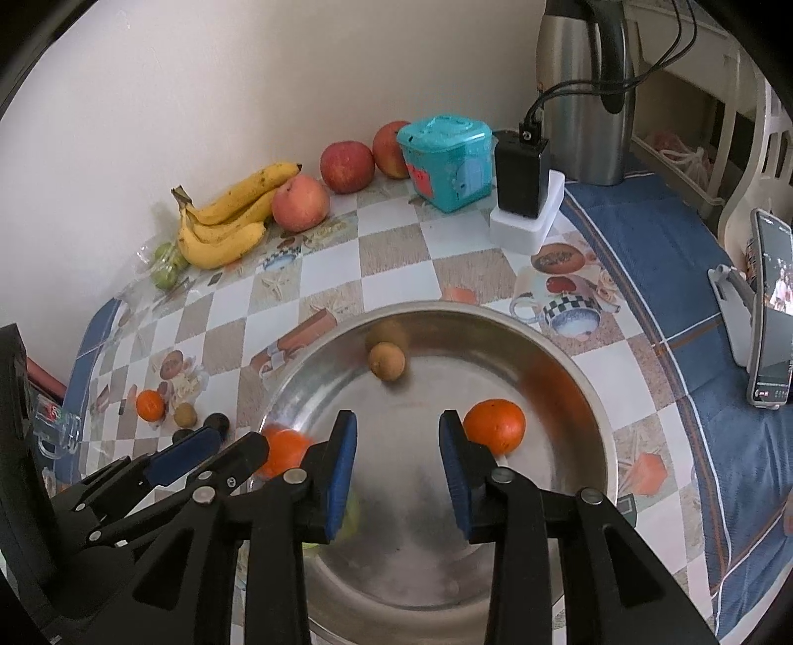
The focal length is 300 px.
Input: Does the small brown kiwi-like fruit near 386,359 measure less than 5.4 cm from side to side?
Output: yes
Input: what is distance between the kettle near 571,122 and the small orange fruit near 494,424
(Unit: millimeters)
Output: 348 mm
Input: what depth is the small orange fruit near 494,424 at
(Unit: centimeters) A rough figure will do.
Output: 16 cm
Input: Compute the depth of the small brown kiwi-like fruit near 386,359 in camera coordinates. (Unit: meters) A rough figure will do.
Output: 0.21 m
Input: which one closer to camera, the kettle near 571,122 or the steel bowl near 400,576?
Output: the steel bowl
